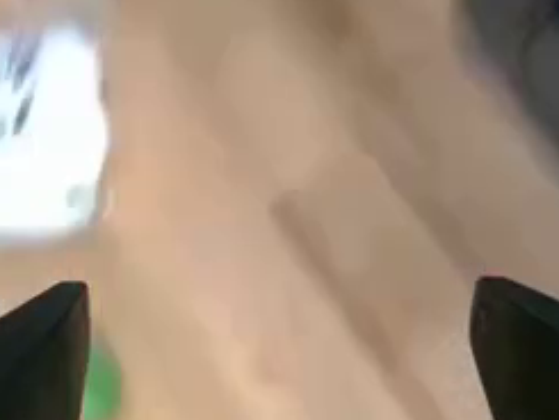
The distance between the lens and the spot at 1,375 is 7.4 cm.
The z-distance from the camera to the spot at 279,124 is 26.8 cm.
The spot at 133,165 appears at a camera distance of 28.6 cm.
